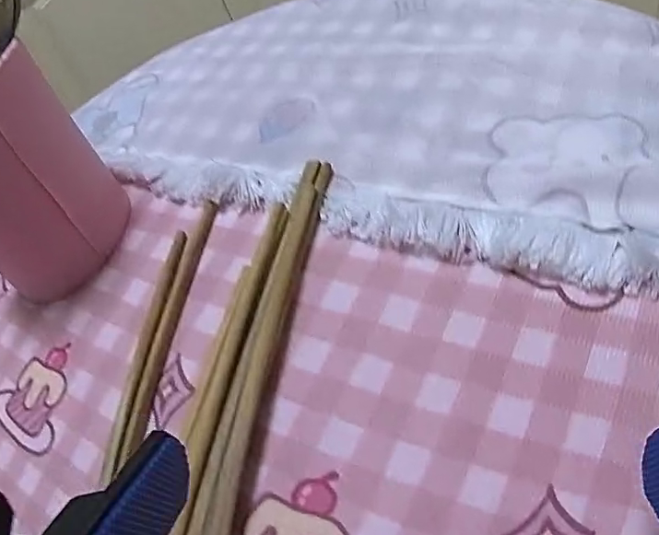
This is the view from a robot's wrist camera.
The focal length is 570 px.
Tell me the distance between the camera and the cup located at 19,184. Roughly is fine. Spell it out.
Two hundred twenty-one millimetres.
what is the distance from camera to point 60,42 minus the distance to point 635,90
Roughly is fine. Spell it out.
Seven hundred sixty-nine millimetres.
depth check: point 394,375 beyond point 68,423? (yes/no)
No.
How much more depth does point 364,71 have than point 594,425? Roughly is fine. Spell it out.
One hundred thirty-five millimetres.
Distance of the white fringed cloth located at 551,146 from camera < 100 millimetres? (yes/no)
No.
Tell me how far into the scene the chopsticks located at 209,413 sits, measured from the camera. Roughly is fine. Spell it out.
One hundred ninety millimetres.
